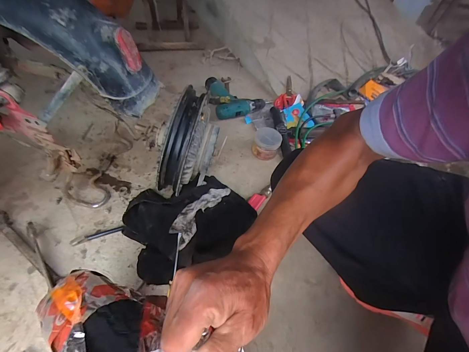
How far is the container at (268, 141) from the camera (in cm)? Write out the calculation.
Edge pixels: (266, 127), (266, 160)
Real span ≈ 10.6 cm
Span in the image = 160 - 127 = 33 px
Focal length ≈ 250 px
Depth = focal length · real span / span in the image = 250 · 10.6 / 33 = 80.3 cm
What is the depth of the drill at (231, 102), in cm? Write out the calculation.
Edge pixels: (205, 80), (264, 106)
Real span ≈ 23.6 cm
Span in the image = √((264 - 205)² + (106 - 80)²) = 64 px
Depth = focal length · real span / span in the image = 250 · 23.6 / 64 = 92.2 cm
